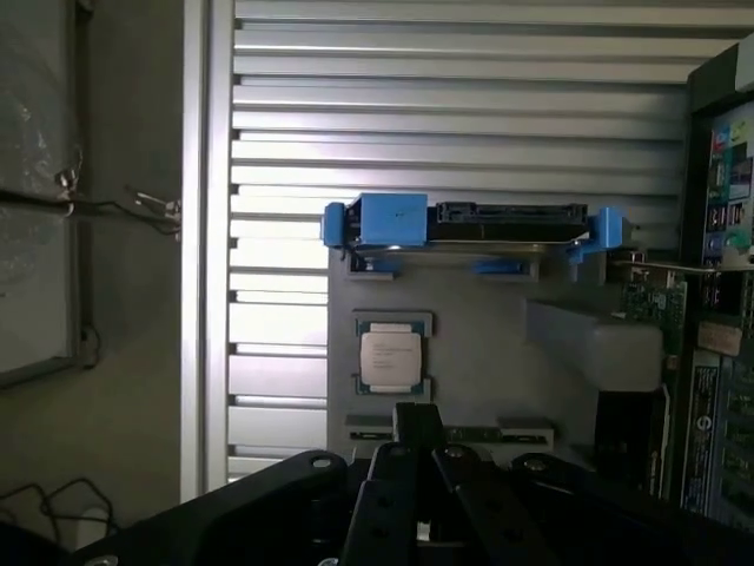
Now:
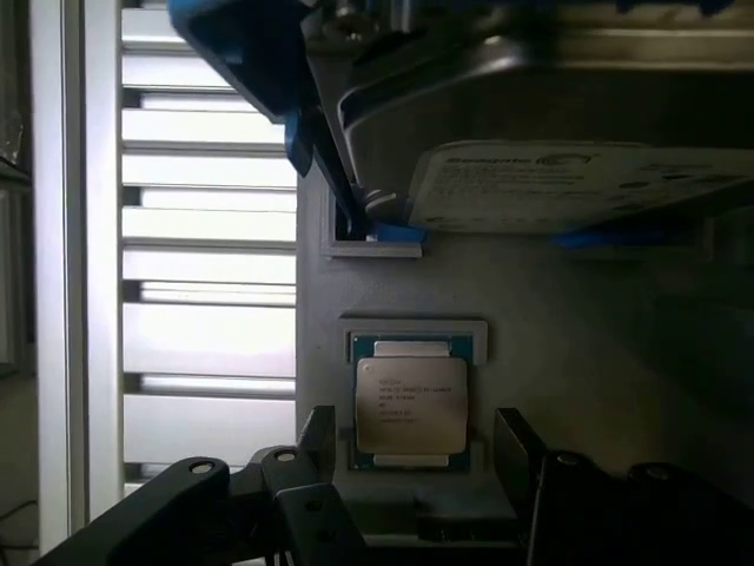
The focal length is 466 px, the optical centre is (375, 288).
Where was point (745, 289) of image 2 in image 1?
[576, 296]
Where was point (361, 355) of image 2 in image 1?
[363, 331]
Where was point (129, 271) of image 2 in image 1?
[232, 285]
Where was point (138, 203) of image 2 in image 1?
[237, 246]
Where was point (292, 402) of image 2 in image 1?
[325, 359]
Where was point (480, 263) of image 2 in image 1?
[429, 281]
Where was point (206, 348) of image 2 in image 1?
[276, 329]
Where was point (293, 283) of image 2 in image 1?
[326, 292]
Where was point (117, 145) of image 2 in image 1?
[228, 214]
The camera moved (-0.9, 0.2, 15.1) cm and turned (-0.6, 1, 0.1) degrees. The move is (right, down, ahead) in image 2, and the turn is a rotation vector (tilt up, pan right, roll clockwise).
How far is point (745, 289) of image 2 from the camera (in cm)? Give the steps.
Same point in image 1: (576, 296)
Lens distortion: small
Without the rotation = (576, 296) rotated by (0.6, -1, -0.1) degrees = (566, 291)
Shift in x = 566 - 745 = -179 px
Pixels from centre = 566 - 375 = 191 px
Depth = (focal length · move right - pixels from centre · move ahead) / shift = (466 · (-0.9) - 191 · 15.1) / (-179) = (-419.4 - 2884.1) / (-179) = -3303.5 / (-179) = 18.5 cm
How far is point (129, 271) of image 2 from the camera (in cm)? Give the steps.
Same point in image 1: (232, 285)
Lens distortion: small
Without the rotation = (232, 285) rotated by (0.6, -1, -0.1) degrees = (223, 280)
Shift in x = 223 - 129 = 94 px
Pixels from centre = 223 - 375 = -152 px
Depth = (focal length · move right - pixels from centre · move ahead) / shift = (466 · (-0.9) - (-152) · 15.1) / 94 = (-419.4 - (-2295.2)) / 94 = 1875.8 / 94 = 20.0 cm
